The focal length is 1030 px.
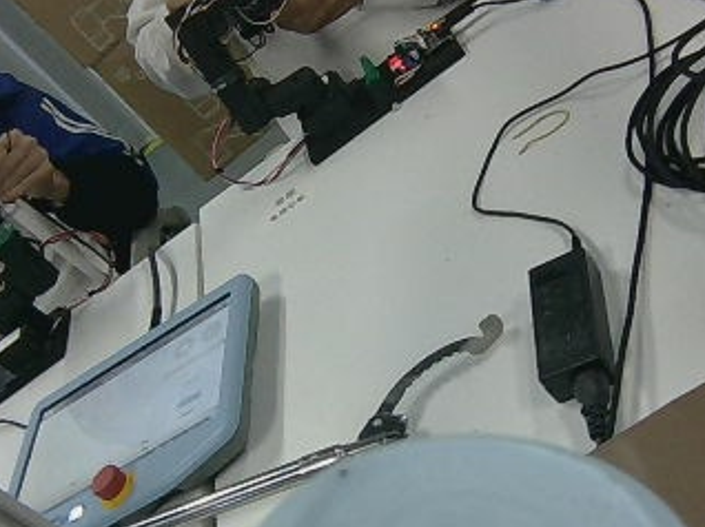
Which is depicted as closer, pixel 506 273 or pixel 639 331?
pixel 639 331

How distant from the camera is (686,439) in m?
0.508

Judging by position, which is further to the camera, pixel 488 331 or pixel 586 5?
pixel 586 5

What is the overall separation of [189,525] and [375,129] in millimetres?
454

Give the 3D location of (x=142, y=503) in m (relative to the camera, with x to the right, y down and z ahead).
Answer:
(-0.169, 0.195, 0.834)

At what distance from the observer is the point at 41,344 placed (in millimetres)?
1188

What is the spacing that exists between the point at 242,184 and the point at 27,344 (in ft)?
0.996

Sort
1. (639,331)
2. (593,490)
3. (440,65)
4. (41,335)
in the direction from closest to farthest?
1. (593,490)
2. (639,331)
3. (440,65)
4. (41,335)

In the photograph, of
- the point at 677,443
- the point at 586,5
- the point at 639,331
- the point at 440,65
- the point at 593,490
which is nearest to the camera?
the point at 593,490

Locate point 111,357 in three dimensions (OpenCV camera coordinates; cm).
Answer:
(-23.8, 9.4, 102.9)

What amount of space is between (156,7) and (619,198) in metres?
0.876

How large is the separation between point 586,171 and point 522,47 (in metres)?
0.227

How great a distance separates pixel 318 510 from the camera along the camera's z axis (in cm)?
13.0

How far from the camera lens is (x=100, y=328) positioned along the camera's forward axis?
3.811ft

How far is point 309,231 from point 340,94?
0.167 meters

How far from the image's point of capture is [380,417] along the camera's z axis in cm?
74.8

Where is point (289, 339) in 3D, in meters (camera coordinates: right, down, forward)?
(-0.056, 0.069, 0.923)

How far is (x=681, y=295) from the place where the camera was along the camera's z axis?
2.219 feet

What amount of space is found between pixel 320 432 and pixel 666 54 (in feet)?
1.383

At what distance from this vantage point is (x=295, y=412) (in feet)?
2.773

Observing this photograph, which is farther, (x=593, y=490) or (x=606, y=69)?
(x=606, y=69)

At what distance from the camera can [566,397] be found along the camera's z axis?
0.667 metres

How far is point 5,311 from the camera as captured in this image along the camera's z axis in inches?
46.65
